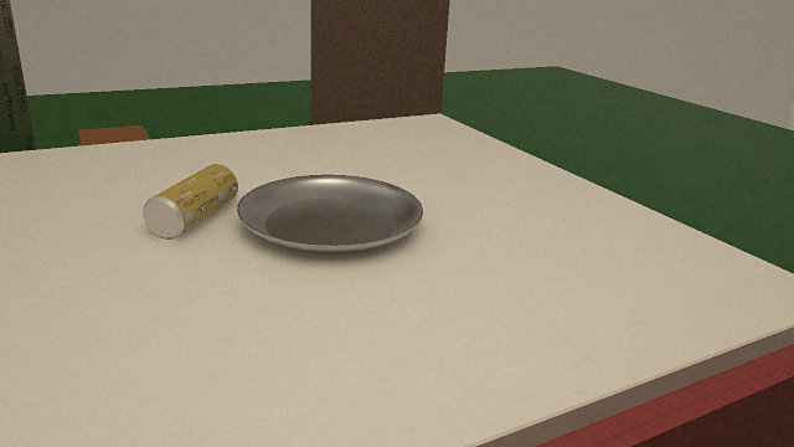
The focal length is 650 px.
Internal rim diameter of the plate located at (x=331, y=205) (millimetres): 222mm
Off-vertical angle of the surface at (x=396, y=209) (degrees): 65°
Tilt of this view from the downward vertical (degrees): 66°
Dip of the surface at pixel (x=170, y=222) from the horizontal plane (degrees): 90°
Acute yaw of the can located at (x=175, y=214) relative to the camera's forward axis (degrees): 15°
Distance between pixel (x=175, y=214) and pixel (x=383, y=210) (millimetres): 261mm
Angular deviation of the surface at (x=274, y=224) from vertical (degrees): 90°
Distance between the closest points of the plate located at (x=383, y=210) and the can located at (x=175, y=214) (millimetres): 25mm
